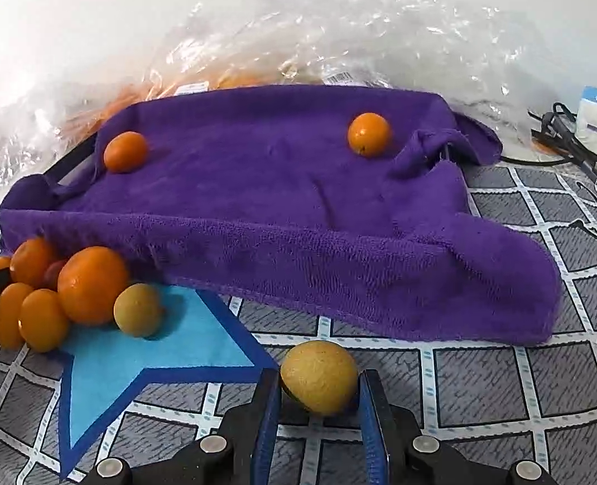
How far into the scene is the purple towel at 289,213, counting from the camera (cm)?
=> I'd estimate 19.1 cm.
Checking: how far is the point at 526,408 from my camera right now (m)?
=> Maybe 0.098 m.
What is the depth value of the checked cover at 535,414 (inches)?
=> I'd say 3.7 in.
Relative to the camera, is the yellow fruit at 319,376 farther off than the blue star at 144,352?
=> no
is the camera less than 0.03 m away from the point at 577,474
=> no
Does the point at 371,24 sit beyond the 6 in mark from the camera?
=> yes
